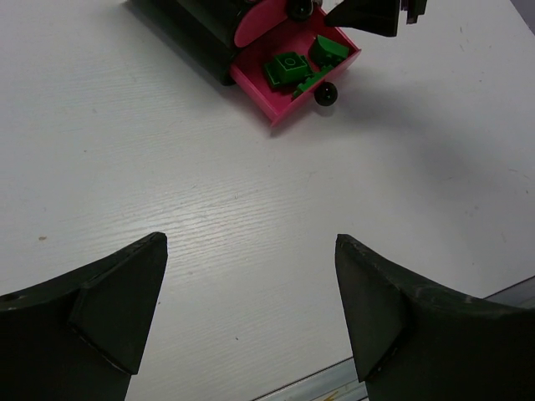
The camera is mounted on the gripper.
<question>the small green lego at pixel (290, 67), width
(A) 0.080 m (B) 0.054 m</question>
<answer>B</answer>
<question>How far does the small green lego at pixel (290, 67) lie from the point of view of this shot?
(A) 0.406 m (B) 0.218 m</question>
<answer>A</answer>
